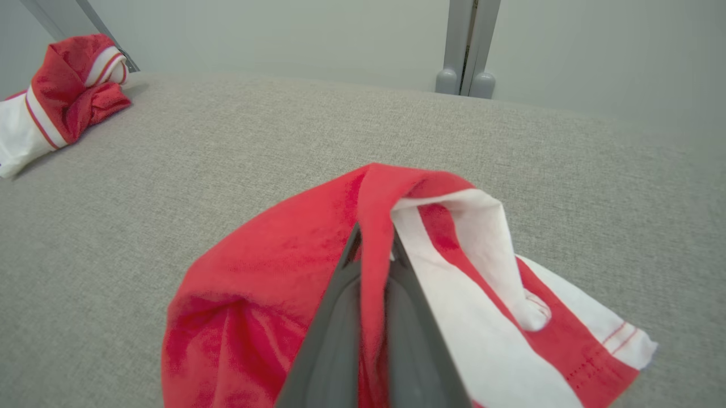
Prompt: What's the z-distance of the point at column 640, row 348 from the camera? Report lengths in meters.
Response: around 0.117m

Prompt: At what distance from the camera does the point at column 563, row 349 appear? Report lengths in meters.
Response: around 0.123m

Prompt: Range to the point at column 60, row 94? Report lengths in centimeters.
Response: around 27.1cm

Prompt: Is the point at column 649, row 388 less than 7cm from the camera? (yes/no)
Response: no

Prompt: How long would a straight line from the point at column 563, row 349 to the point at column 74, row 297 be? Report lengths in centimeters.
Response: around 28.8cm

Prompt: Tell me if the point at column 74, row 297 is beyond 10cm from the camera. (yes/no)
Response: yes

